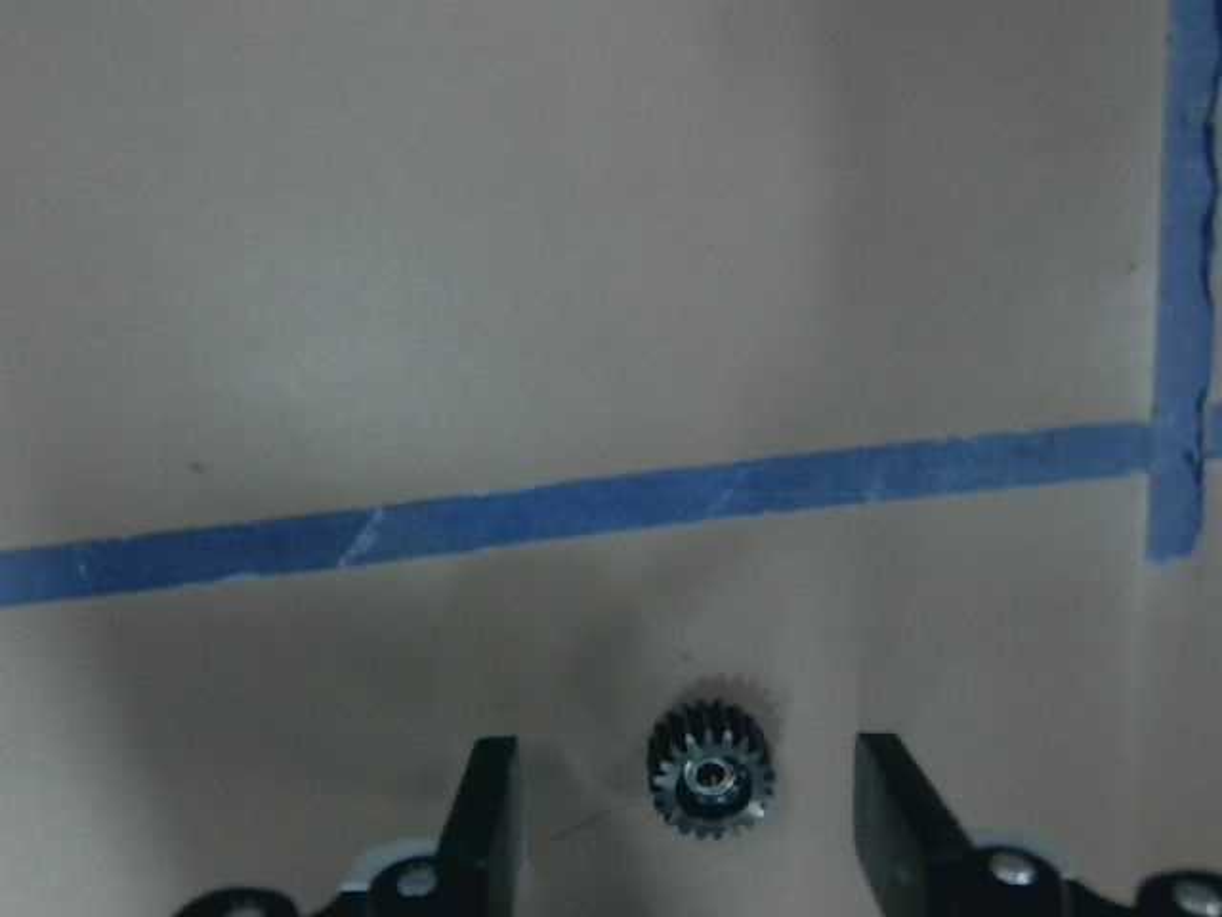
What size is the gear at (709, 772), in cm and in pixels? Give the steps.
True size ≈ 2.5 cm
Endpoints: (690, 706), (726, 831)
Apparent size = √((726 - 690)² + (831 - 706)²) = 130 px
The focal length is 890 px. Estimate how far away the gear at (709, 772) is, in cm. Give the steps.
Depth = focal length · true size / apparent size = 890 · 2.5 / 130 = 17.1 cm
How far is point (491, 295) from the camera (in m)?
0.143
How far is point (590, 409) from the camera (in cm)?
14.9
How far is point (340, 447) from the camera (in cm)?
15.0
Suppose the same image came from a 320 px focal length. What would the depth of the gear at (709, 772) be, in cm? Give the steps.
Depth = focal length · true size / apparent size = 320 · 2.5 / 130 = 6.2 cm
